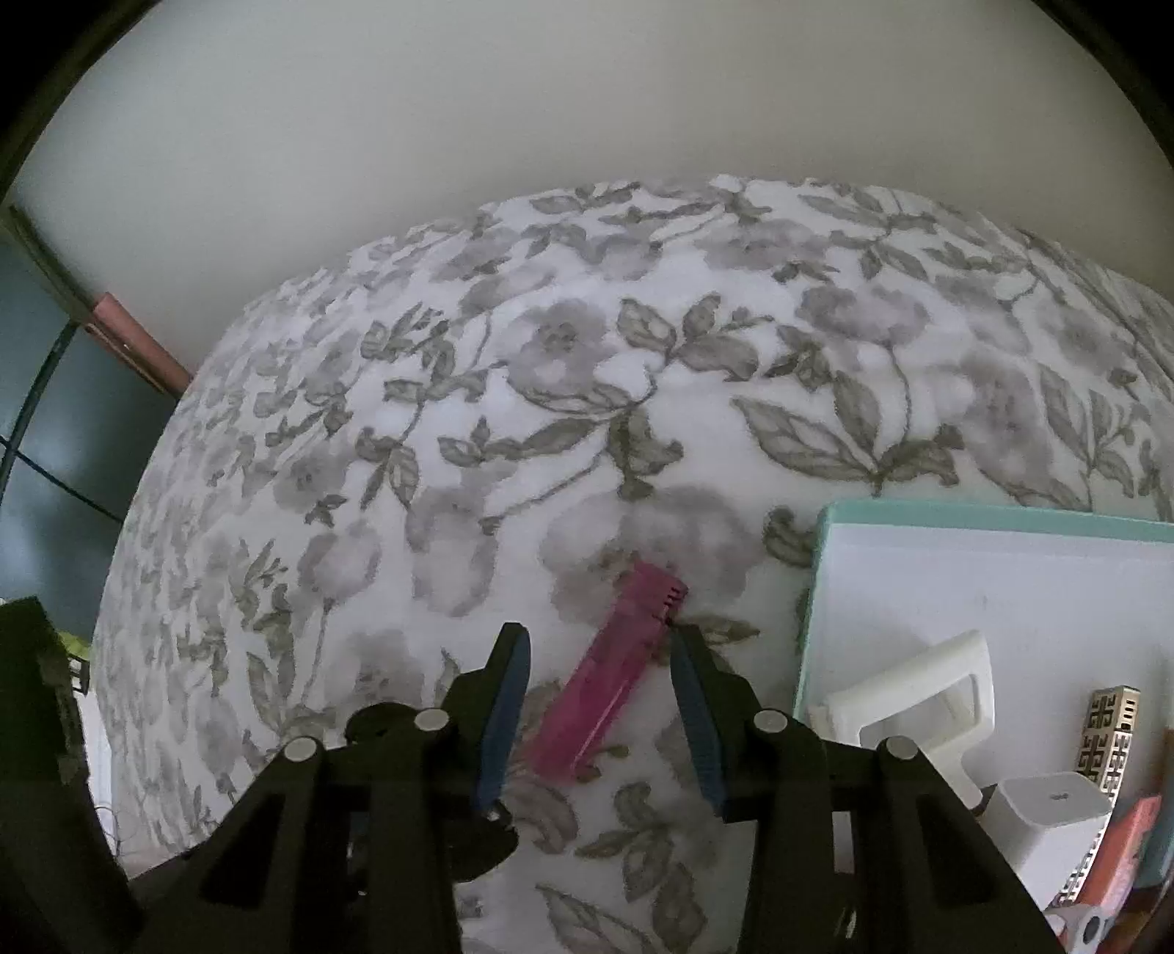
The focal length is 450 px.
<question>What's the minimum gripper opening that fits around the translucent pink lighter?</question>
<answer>About 0.020m, judging by the image.</answer>
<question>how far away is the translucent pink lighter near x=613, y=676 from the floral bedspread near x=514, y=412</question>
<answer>They're about 0.130m apart.</answer>
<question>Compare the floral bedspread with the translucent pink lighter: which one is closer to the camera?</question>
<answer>The translucent pink lighter, by the look of it.</answer>
